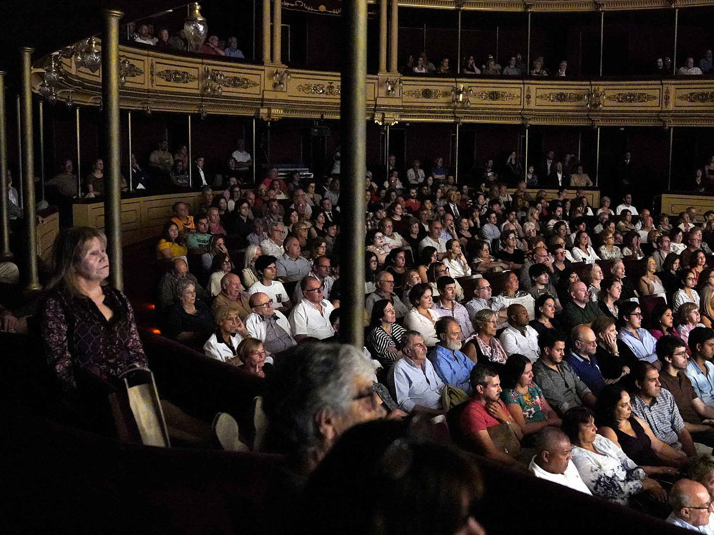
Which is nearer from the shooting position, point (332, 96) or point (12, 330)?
point (12, 330)

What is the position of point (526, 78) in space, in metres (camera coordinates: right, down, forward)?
(3.72, -4.16, 17.75)

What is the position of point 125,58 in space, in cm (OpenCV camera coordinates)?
(-345, -314, 1276)

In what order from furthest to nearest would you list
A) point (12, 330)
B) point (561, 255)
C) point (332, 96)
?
point (332, 96)
point (561, 255)
point (12, 330)

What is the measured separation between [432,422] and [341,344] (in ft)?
5.82

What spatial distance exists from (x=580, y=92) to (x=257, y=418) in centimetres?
1659

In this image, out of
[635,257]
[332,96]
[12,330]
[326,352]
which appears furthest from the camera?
[332,96]

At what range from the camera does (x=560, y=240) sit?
9281 millimetres

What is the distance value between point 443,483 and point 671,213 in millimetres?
16233

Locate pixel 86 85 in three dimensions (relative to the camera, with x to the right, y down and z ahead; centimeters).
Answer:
(-332, -225, 1054)

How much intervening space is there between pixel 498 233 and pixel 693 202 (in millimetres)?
5767

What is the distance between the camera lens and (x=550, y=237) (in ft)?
31.3

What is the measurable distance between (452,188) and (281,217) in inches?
211

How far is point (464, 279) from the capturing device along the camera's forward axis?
26.8 ft

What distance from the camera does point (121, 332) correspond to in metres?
2.68

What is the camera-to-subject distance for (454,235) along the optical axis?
11.0 m

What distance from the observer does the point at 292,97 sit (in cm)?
1664

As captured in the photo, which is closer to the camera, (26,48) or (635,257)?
(26,48)

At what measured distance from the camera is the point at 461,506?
1155mm

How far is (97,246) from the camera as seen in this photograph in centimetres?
267

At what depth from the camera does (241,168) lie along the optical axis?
675 inches

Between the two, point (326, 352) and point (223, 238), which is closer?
point (326, 352)

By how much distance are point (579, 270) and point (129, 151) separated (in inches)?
328
